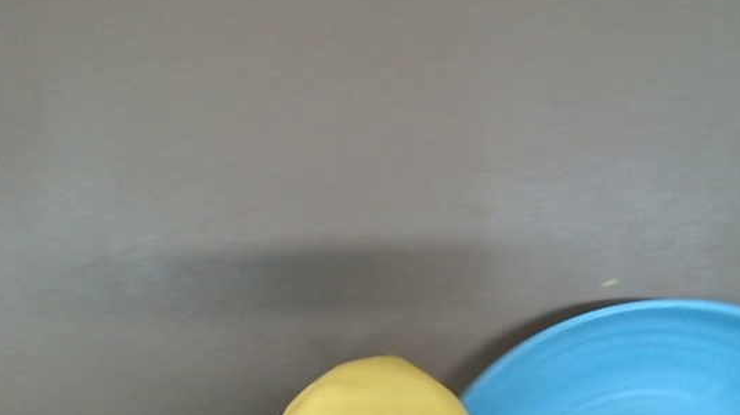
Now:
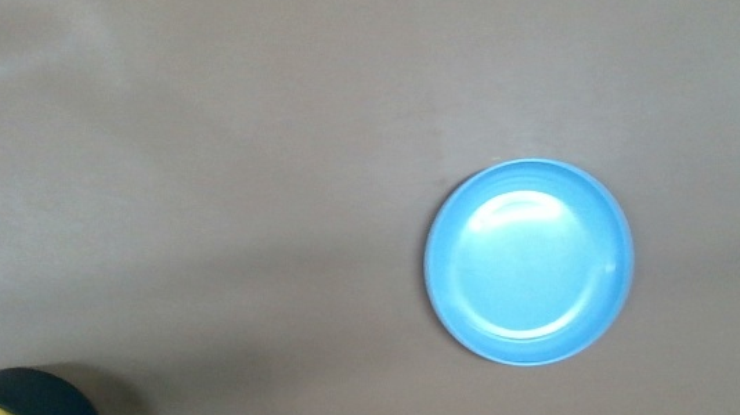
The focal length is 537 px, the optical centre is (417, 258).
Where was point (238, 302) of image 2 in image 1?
out of view
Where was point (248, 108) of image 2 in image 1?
[101, 133]
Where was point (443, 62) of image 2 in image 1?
[495, 68]
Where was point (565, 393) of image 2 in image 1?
out of view
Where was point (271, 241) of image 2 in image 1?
[110, 394]
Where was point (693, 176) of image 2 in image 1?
out of view
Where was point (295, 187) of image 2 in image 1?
[166, 295]
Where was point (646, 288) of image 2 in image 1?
out of view
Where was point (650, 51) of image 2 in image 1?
out of view
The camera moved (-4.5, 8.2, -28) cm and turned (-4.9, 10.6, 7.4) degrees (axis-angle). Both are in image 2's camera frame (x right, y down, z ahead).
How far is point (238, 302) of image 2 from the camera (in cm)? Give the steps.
Same point in image 1: out of view, so can't triangulate
Depth ~ 51.3 cm
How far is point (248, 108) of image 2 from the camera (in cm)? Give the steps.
Same point in image 1: (101, 133)
Lens distortion: small
Corrected for the turn = (101, 133) rotated by (4.9, -10.6, -7.4) degrees = (-81, 118)
Shift in x = -81 - 248 = -329 px
Pixels from centre = -81 - 417 = -498 px
Depth = (focal length * move right - pixels from centre * move ahead) / shift = (537 * (-4.5) - (-498) * (-28)) / (-329) = (-2416.5 - 13944) / (-329) = -16360.5 / (-329) = 49.7 cm
